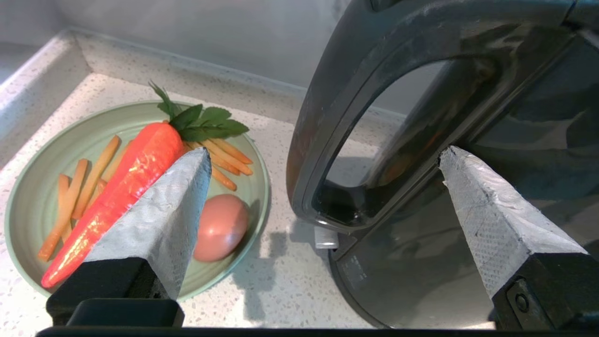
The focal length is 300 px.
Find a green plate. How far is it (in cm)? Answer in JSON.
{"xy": [42, 158], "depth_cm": 26.5}
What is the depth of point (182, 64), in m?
0.328
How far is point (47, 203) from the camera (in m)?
0.259
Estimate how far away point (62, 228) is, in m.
0.247
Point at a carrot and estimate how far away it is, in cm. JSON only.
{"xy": [135, 172], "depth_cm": 24.7}
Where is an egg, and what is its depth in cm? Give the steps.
Location: (220, 227)
Edge pixels: (217, 260), (228, 194)
Span in the image = √((228 - 217)² + (260 - 194)²) = 67 px
Real span ≈ 5.5 cm
Distance from the camera = focal length · real span / span in the image = 300 · 5.5 / 67 = 24.6 cm
